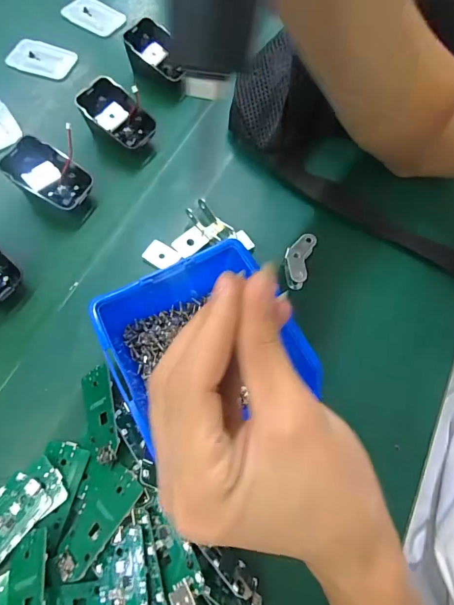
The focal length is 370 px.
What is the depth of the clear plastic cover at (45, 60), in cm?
40.7
